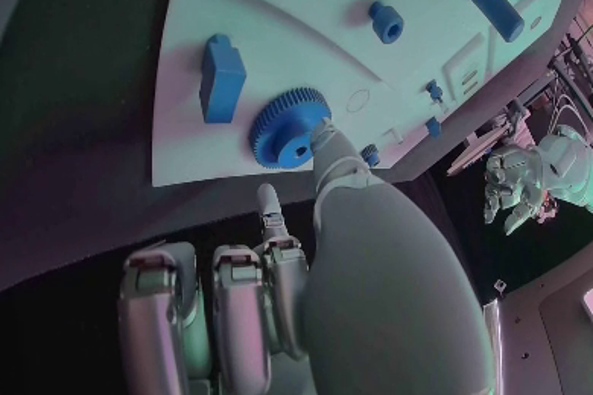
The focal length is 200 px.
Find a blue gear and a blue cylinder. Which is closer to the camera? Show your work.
Blue gear: at (282, 131), depth ≈ 12.3 cm
Blue cylinder: at (388, 25), depth ≈ 7.0 cm
Depths: 7.0 < 12.3
Answer: blue cylinder
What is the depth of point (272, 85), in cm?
10.5
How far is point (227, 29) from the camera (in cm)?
6.5
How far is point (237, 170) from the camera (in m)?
0.155
